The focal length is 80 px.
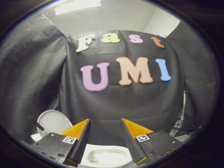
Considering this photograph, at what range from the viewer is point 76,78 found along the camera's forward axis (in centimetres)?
76.3

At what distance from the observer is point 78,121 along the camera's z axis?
0.65 meters

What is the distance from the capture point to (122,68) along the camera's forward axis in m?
0.75

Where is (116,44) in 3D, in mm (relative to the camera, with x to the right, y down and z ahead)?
(61, -571, 829)

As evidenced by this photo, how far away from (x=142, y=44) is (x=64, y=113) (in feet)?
4.50

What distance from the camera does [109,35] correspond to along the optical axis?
2.922 ft

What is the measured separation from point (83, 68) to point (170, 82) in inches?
40.38

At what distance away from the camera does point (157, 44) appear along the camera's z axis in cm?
82.2

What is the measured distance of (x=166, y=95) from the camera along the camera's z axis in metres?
0.65

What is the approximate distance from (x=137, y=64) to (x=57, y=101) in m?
0.97

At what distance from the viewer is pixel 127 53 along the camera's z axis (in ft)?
2.59

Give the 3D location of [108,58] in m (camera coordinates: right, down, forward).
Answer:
(-0.031, -0.322, 0.784)

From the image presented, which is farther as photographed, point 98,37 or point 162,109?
point 98,37

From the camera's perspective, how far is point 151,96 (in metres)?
0.67

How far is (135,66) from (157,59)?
36.5cm

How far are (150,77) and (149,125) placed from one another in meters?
0.59

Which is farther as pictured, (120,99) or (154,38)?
(154,38)

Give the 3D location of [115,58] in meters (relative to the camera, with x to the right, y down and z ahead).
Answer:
(0.043, -0.320, 0.779)

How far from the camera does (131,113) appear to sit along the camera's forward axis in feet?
2.12

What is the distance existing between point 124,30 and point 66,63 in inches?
41.42

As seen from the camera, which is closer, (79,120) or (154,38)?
(79,120)
